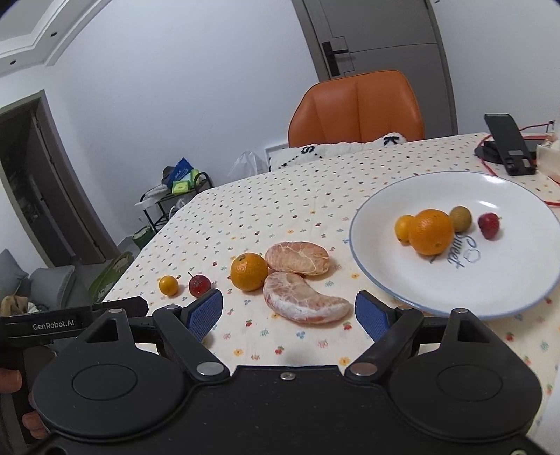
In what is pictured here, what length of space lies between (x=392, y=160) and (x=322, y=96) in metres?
0.514

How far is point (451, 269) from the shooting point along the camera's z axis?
0.632 ft

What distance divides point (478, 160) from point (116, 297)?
2.055ft

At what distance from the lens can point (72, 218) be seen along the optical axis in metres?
2.174

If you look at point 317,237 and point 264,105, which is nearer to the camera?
point 317,237

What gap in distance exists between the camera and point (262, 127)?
1708mm

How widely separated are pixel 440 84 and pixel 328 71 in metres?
0.763

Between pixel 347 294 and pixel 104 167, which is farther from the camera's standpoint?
pixel 104 167

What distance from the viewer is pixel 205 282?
10.86 inches

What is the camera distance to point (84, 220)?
2.186 meters

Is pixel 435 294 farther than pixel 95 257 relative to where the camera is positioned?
No

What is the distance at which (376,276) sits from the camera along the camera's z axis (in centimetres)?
18.0

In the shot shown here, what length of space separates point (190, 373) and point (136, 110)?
228.2 centimetres

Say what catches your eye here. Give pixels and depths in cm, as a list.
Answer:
- plate [368,252]: 21.6 cm
- soft peeled segment [305,298]: 21.1 cm

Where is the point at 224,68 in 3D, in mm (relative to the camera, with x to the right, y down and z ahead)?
(-433, -1102, 1490)

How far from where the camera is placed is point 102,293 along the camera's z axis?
6.108 ft

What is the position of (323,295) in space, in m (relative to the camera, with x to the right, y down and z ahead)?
(0.031, 0.057, 0.229)

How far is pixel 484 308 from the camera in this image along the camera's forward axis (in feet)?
0.476
